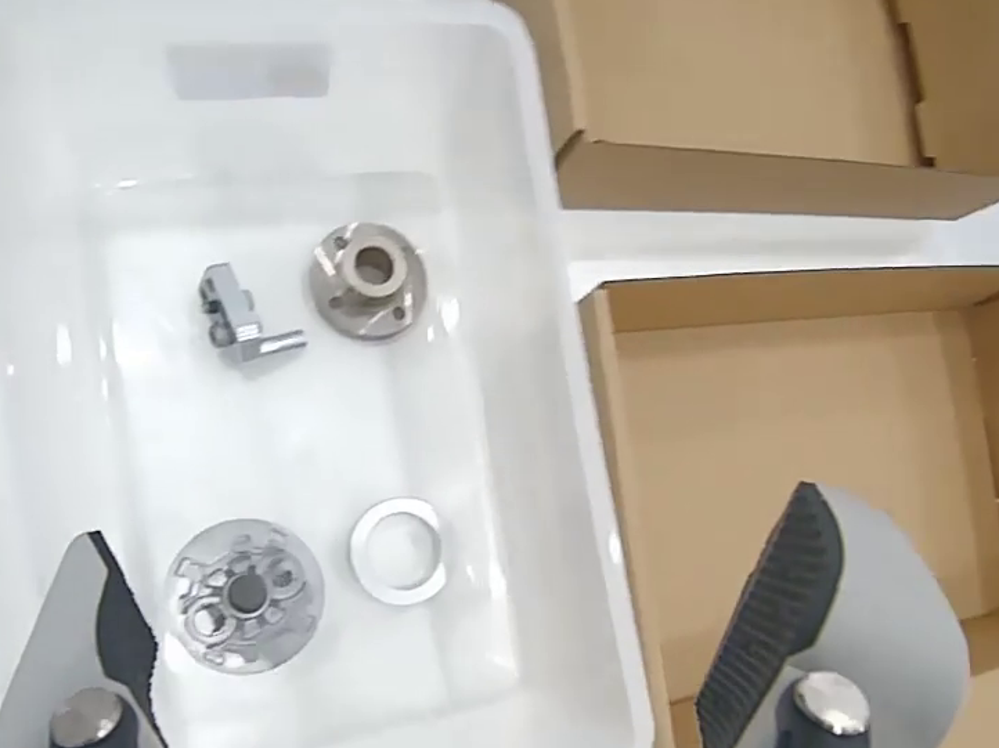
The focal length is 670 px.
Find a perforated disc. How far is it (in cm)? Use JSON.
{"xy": [246, 595], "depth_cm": 24.9}
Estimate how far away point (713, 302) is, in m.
0.335
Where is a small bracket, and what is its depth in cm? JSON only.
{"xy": [240, 320], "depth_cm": 28.7}
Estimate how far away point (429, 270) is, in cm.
33.2
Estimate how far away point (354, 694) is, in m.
0.306
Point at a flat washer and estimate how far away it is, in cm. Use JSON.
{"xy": [400, 550], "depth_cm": 31.8}
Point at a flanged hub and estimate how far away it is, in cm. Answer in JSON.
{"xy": [361, 282], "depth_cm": 30.1}
